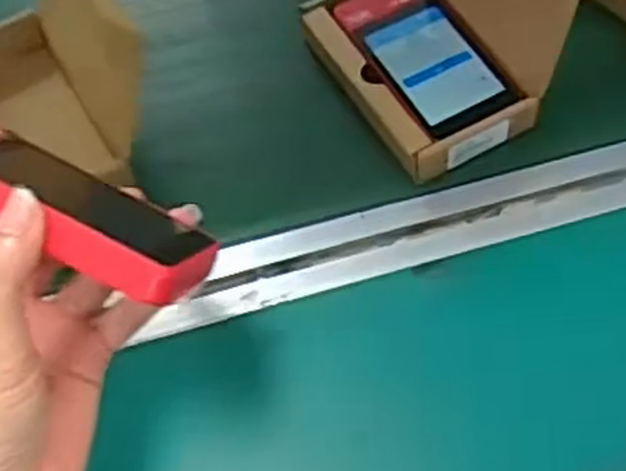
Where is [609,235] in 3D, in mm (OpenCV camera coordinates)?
(160, 0, 490)

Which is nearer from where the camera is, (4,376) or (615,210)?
(4,376)

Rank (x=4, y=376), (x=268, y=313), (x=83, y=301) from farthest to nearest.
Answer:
1. (x=268, y=313)
2. (x=83, y=301)
3. (x=4, y=376)

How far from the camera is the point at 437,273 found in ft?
1.616

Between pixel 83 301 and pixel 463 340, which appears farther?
pixel 463 340

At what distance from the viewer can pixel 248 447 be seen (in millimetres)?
458

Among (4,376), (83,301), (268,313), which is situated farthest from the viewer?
(268,313)

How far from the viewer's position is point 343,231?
0.504 m

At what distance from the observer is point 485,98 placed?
515mm

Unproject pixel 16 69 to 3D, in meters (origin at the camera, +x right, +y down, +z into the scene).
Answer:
(-0.175, -0.100, 0.578)

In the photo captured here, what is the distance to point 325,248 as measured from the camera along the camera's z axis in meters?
0.505

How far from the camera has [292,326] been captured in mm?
472

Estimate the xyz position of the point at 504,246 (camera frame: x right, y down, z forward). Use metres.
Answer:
(0.103, 0.006, 0.495)

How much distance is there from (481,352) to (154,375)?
6.72 inches

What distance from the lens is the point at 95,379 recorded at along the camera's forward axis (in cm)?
38.7

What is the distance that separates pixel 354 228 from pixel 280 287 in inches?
2.13

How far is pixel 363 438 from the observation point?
1.576ft

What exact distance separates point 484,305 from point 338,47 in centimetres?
17.0

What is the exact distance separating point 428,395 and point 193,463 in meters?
0.126

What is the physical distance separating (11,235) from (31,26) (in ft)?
0.924

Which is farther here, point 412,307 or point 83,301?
point 412,307

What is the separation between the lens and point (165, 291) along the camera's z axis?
34.2cm

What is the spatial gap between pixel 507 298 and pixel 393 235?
0.071 m
